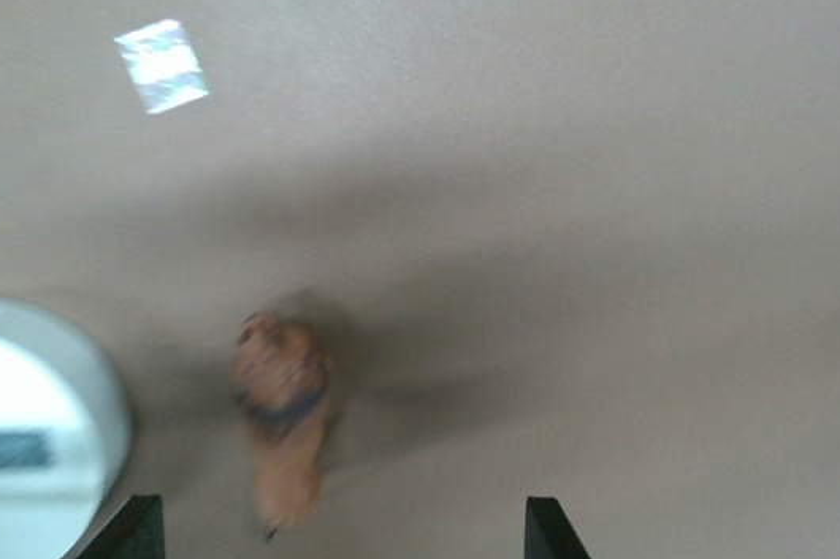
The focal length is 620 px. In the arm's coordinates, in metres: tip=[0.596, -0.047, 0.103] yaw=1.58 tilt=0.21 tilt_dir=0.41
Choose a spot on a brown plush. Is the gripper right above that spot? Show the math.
Brown plush: pixel (282, 371)
Going straight down, the gripper lands at: (339, 346)
Offset right in the picture ≈ -0.019 m
Offset up in the picture ≈ 0.019 m (measured in the arm's xy plane; from this camera angle, the point appears below the landing spot)
Picture right, in the arm's axes = (cos(yaw), sin(yaw)) = (cos(1.58), sin(1.58)) = (-0.009, 1.000)
Picture up, in the arm's axes = (-sin(yaw), cos(yaw)) = (-1.000, -0.009)
Move = offset right × picture right + offset up × picture up = -0.019 × (-0.009, 1.000) + 0.019 × (-1.000, -0.009) = (-0.019, -0.019) m
Target = tip + move = (0.596, -0.047) + (-0.019, -0.019) = (0.577, -0.066) m
Length of the move = √((-0.019)² + (-0.019)²) = 0.027 m
Lined up (within 0.02 m)? 0.027 ≥ 0.02, so no
